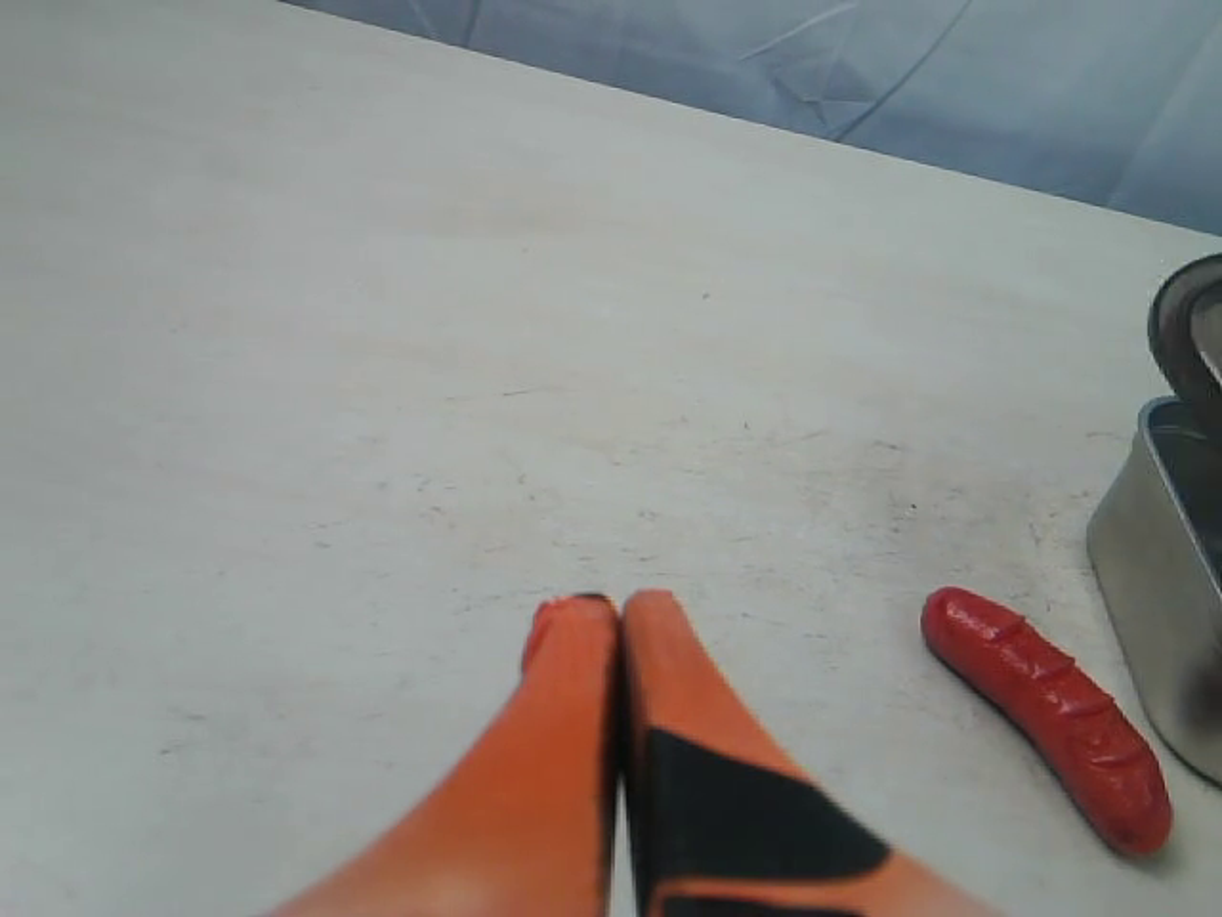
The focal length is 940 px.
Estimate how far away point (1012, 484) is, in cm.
41.4
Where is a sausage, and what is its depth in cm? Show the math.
Location: (1104, 765)
Opposite edges: (1028, 736), (1090, 680)
Span in pixels = √((1090 − 1028)² + (736 − 680)²) = 84 px
Actual span ≈ 2.6 cm
Distance = focal length × actual span ÷ span in pixels = 940 × 2.6 ÷ 84 = 29.1 cm
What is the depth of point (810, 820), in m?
0.070
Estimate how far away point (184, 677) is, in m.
0.265
